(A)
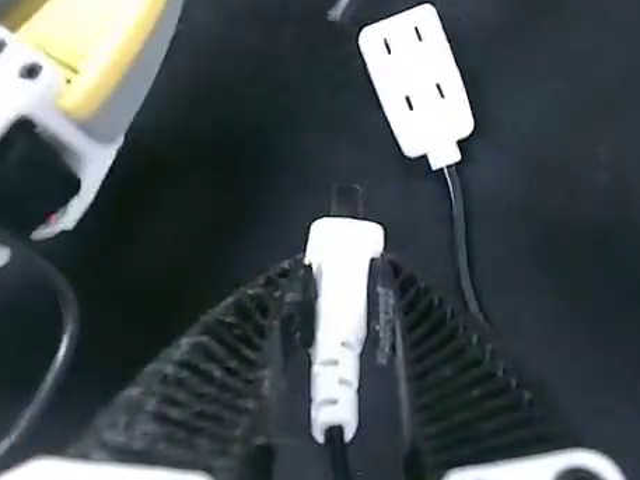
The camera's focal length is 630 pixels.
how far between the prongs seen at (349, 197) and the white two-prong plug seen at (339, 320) 32 millimeters or so.
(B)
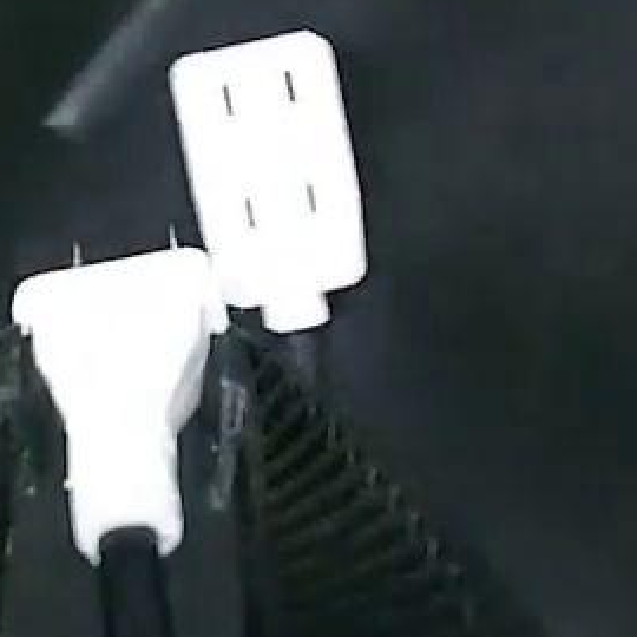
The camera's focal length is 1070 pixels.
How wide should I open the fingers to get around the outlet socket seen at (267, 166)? Approximately 32 millimeters.
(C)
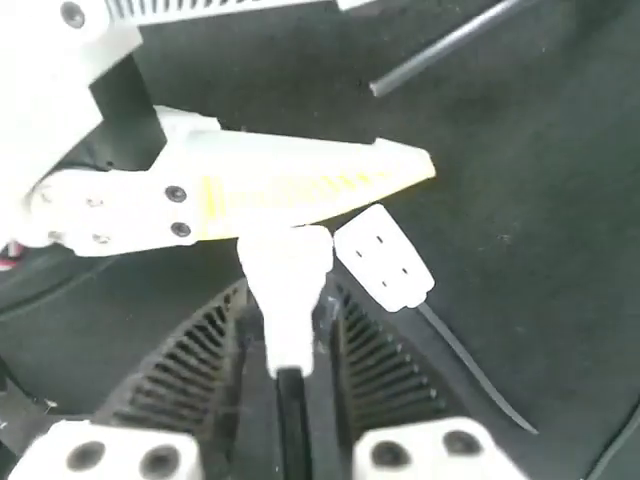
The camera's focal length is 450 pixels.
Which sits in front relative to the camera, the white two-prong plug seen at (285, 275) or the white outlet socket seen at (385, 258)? The white two-prong plug, I think.
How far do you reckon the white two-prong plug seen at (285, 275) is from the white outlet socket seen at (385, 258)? Around 110 millimeters, point to point.
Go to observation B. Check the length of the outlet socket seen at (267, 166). 57 millimeters, roughly.
